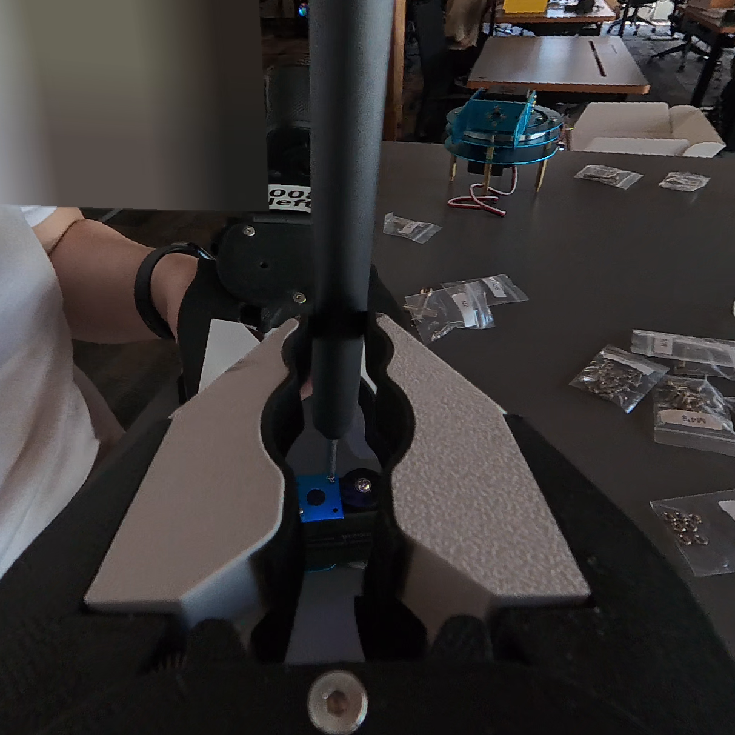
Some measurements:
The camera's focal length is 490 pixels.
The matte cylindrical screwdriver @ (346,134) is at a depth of 0.10 metres.
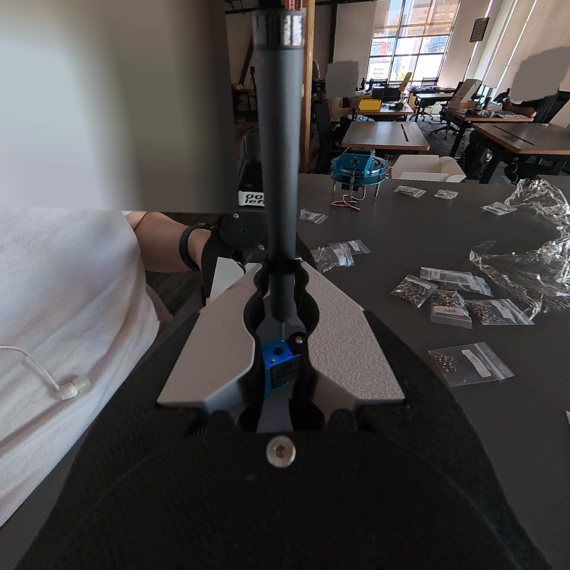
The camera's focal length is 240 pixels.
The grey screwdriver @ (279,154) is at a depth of 0.09 metres.
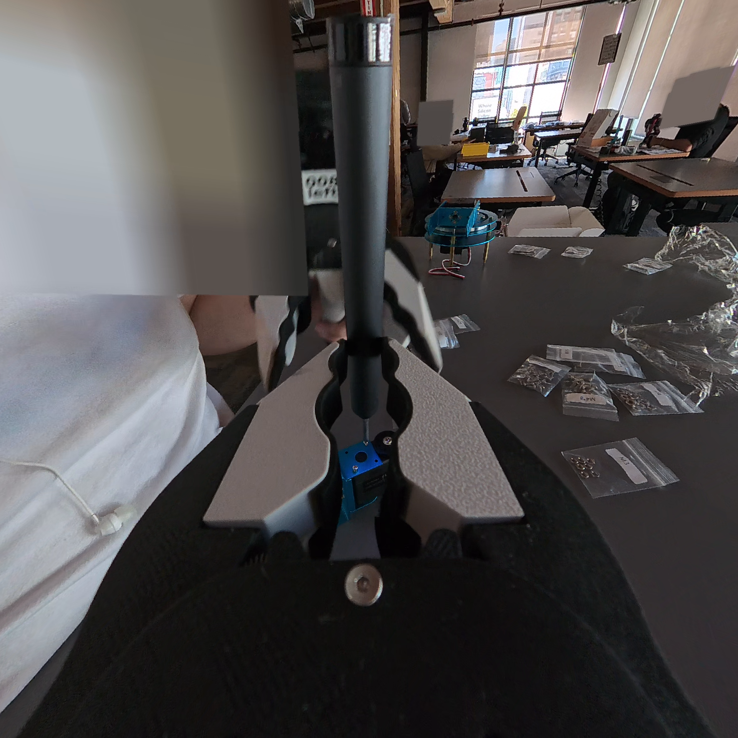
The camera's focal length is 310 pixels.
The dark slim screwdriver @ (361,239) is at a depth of 0.10 metres.
